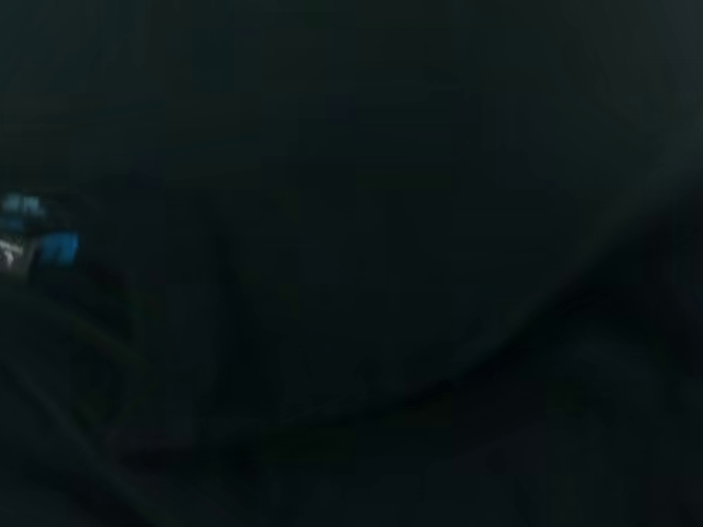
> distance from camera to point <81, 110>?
Roughly 14.5 inches
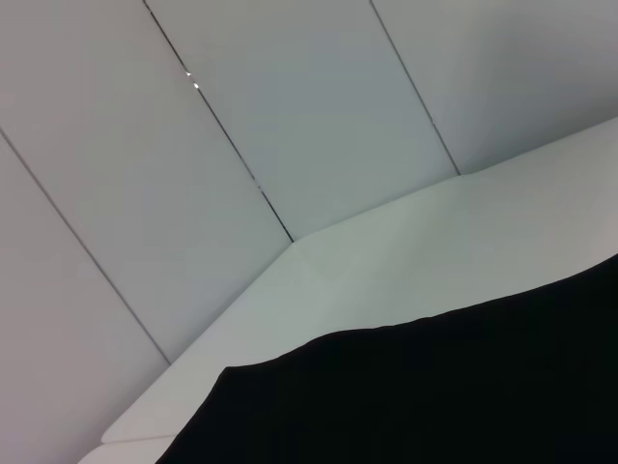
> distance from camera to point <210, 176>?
Roughly 44.9 inches
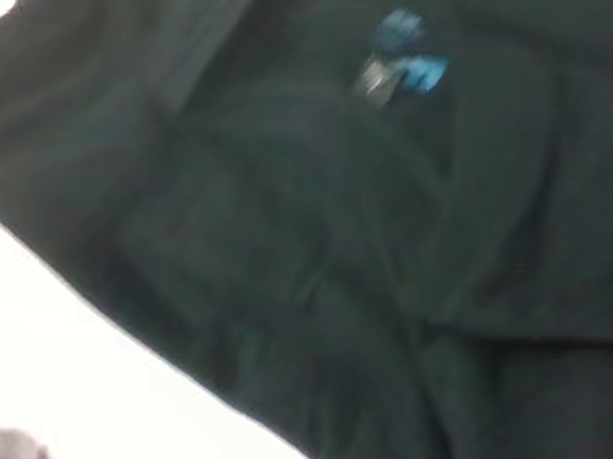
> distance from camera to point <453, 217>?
Roughly 12.7 inches
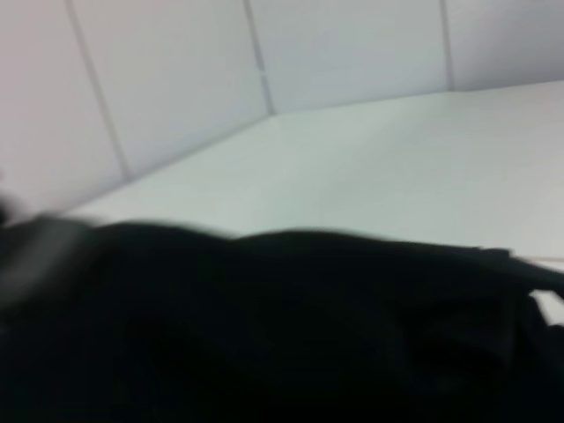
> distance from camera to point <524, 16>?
Roughly 33.0 inches
